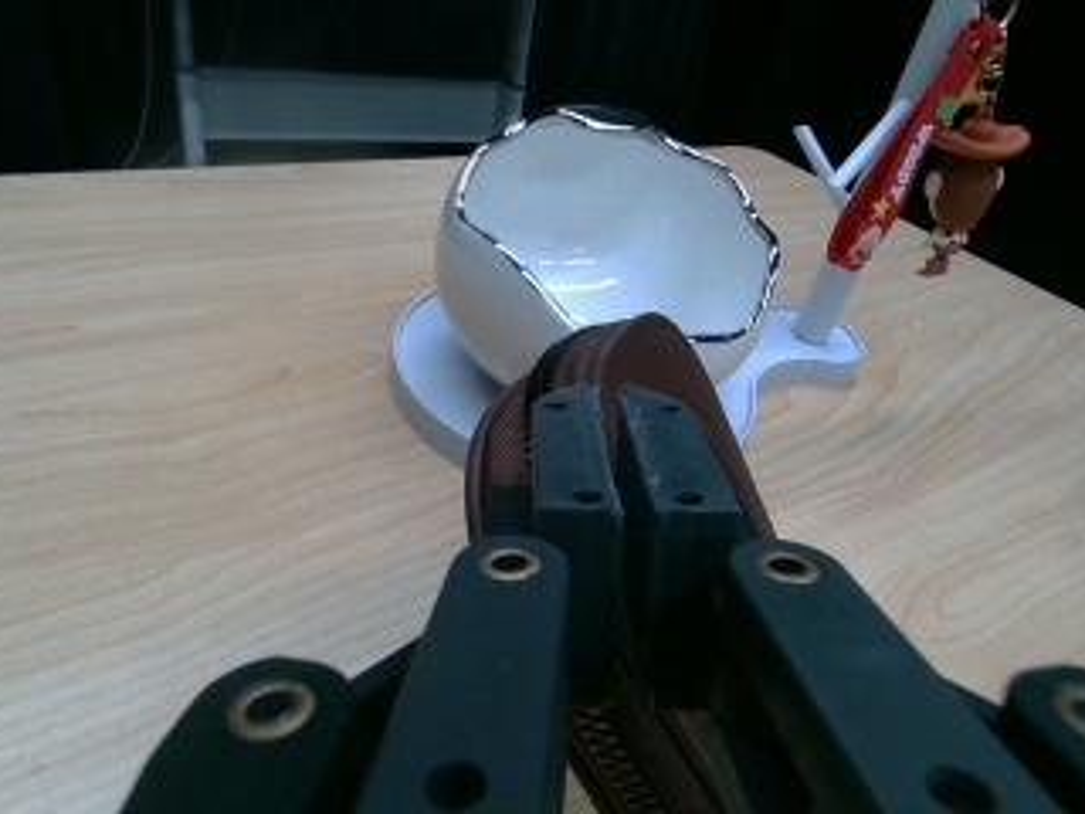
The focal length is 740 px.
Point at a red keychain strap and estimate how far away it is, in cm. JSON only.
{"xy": [873, 208], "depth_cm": 31.9}
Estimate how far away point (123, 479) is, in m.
0.26
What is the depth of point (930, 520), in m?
0.32
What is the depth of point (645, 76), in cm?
264.1
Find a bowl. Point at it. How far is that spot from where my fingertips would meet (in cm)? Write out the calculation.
Where the fingertips would meet: at (595, 456), depth ≈ 11.4 cm
Bowl: at (598, 225), depth ≈ 34.1 cm
Ahead = object depth − fingertip depth = 34.1 − 11.4 = 22.7 cm
Right of the fingertips ≈ 2.1 cm
Down from the fingertips ≈ -9.2 cm
Distance = √(ahead² + right² + down²) = √(22.7² + 2.1² + (-9.2)²) = 24.6 cm
